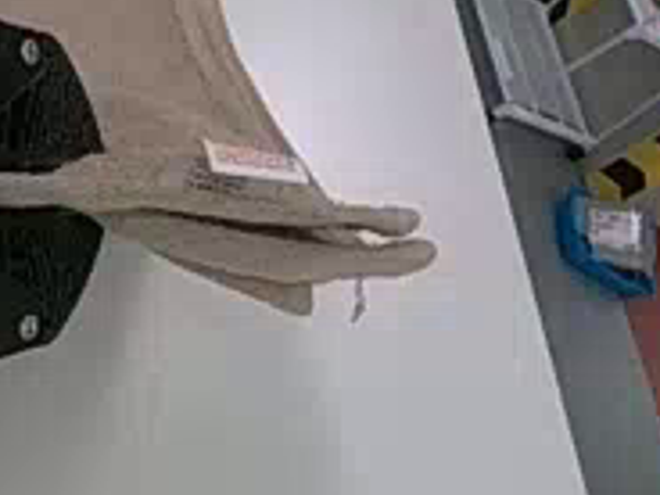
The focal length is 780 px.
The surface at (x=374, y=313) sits 0.360 m from the camera.
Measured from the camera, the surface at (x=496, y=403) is 0.384 m away.
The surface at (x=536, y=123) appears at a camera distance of 2.128 m.
